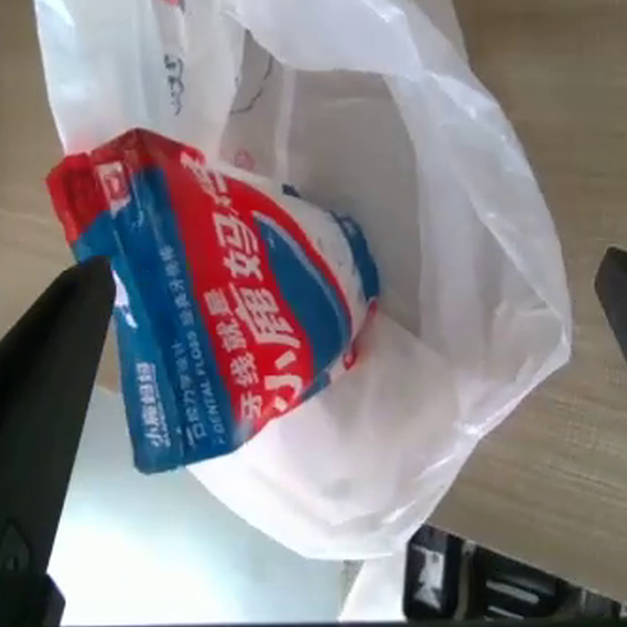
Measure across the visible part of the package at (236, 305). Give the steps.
Physical span: about 13.5 cm
Opposite edges: (185, 143), (272, 419)
Span in the image = sqrt((272 - 185)^2 + (419 - 143)^2) = 289 px
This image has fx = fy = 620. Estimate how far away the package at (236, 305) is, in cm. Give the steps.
Depth = focal length * physical span / span in the image = 620 * 13.5 / 289 = 29.0 cm
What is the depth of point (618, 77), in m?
0.285
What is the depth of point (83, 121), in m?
0.263
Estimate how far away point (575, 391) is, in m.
0.307
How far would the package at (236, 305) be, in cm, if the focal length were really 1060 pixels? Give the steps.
Depth = focal length * physical span / span in the image = 1060 * 13.5 / 289 = 49.5 cm
